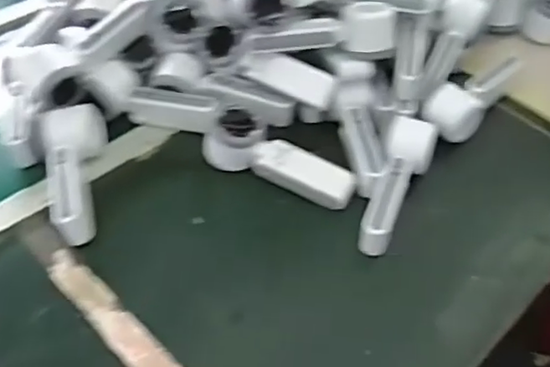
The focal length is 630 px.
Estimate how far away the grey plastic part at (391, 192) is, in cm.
65.4
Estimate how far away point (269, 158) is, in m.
0.647
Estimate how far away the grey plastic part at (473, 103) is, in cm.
76.8
